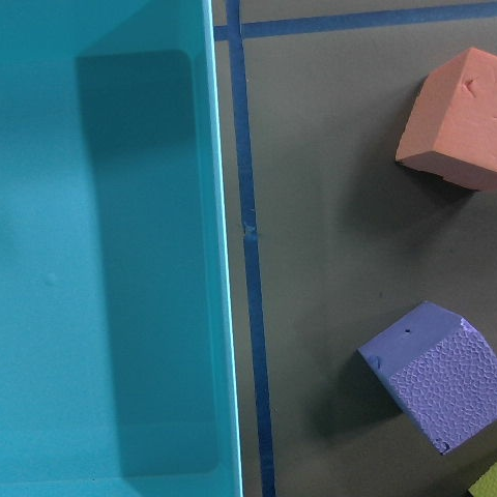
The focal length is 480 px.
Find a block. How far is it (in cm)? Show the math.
Location: (436, 364)
Edge pixels: (398, 405), (486, 342)
Apparent size = sqrt((486 - 398)^2 + (405 - 342)^2) = 108 px
True size ≈ 6.4 cm
Distance from the camera = focal length * true size / apparent size = 480 * 6.4 / 108 = 28.4 cm
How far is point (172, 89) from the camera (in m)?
0.329
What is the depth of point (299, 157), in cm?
33.3
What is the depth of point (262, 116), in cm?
33.0
